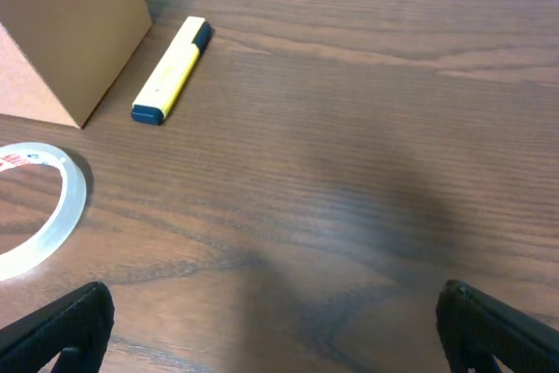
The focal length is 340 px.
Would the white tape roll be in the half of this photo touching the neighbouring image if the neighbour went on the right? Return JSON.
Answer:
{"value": "no"}
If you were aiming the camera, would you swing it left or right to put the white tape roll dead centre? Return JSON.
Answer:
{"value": "left"}
